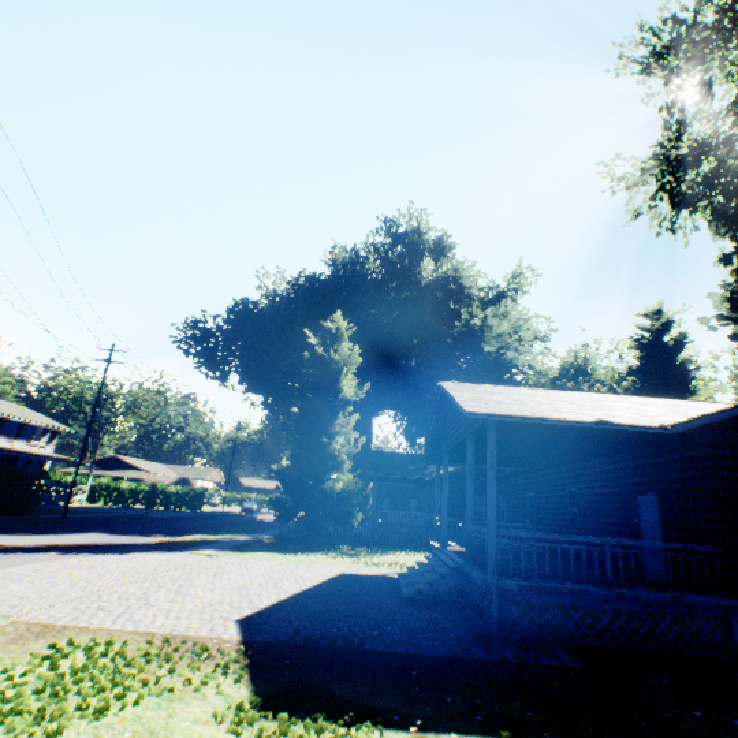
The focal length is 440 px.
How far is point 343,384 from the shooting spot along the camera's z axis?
27247 millimetres

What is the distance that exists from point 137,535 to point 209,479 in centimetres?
6092

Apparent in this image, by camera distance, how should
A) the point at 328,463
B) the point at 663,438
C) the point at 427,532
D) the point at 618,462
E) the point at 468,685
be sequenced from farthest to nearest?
the point at 427,532
the point at 328,463
the point at 618,462
the point at 663,438
the point at 468,685

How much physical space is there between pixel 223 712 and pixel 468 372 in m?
46.6

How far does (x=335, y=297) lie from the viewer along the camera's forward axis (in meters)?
43.8

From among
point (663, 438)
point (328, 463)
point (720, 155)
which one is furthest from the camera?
point (328, 463)

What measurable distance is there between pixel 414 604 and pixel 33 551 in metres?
13.1

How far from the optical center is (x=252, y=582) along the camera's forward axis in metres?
12.8

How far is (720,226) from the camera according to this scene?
20187 mm

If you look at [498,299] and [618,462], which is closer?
[618,462]

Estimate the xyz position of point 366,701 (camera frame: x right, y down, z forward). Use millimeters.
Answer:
(-10, 4233, 5654)

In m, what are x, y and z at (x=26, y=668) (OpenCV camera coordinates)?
(-4.27, 3.76, 5.76)

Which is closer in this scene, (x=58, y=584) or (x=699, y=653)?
(x=699, y=653)

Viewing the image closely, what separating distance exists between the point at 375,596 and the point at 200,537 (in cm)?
1433

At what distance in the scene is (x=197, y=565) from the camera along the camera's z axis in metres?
15.2

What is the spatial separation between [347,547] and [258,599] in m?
14.4

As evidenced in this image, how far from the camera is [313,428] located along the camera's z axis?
25.3 metres

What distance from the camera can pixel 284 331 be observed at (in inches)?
1953

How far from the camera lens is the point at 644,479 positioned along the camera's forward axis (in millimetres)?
12035

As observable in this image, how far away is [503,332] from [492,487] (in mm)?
37277

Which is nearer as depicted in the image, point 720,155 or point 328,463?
point 720,155

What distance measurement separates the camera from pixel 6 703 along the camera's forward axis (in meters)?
5.05

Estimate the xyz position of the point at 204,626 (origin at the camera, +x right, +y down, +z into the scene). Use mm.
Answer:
(-3016, 4754, 8318)
